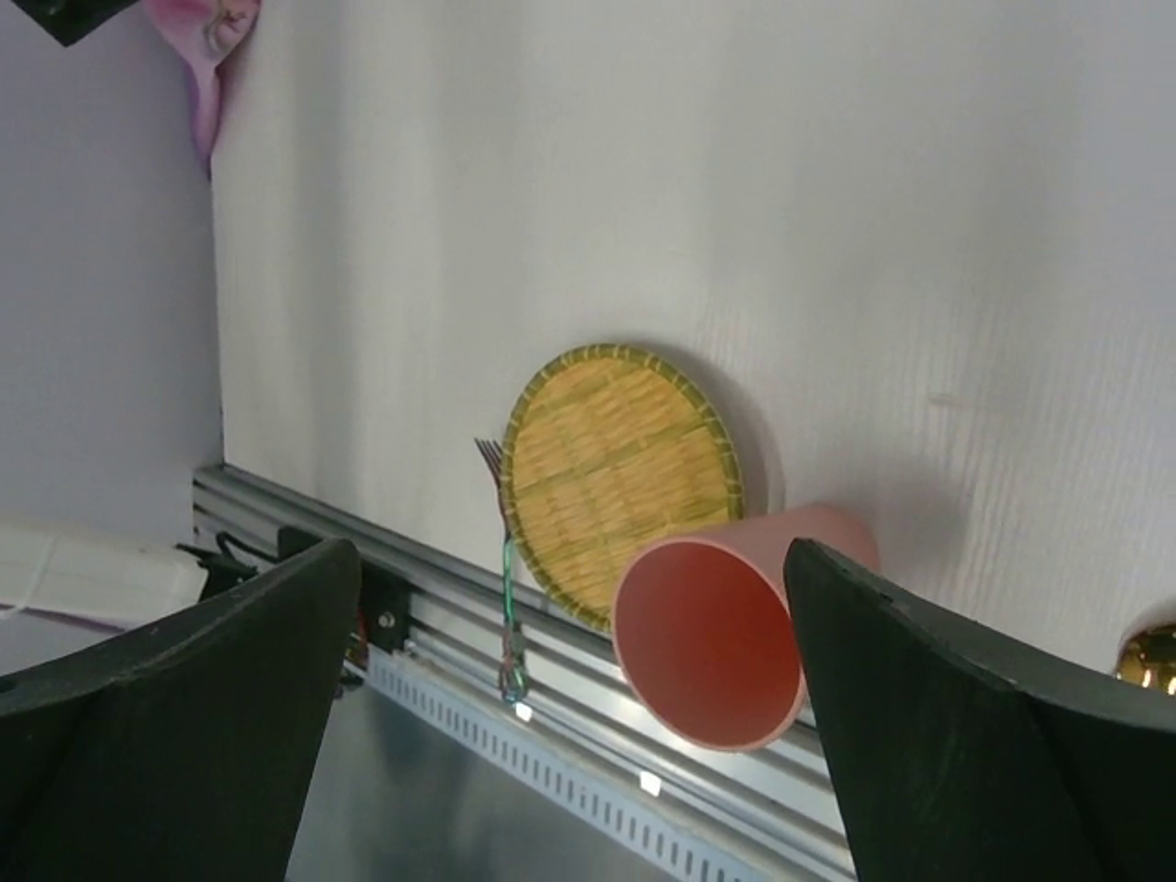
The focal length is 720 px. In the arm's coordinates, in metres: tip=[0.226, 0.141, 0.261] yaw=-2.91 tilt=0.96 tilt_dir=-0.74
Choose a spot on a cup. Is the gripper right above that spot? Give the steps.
Cup: pixel (704, 642)
Where the gripper would land: (901, 440)
Offset right in the picture ~ -0.057 m
Offset up in the picture ~ -0.088 m
Picture right, in the arm's axes = (cos(yaw), sin(yaw)) = (cos(-2.91), sin(-2.91)) = (-0.973, -0.230)
Picture up, in the arm's axes = (-sin(yaw), cos(yaw)) = (0.230, -0.973)
Move = offset right * picture right + offset up * picture up = -0.057 * (-0.973, -0.230) + (-0.088) * (0.230, -0.973) = (0.035, 0.099) m
Target = tip + move = (0.226, 0.141) + (0.035, 0.099) = (0.261, 0.240) m
Length of the move = sqrt(0.035**2 + 0.099**2) = 0.105 m
Lined up (within 0.02 m)? 0.105 >= 0.02, so no
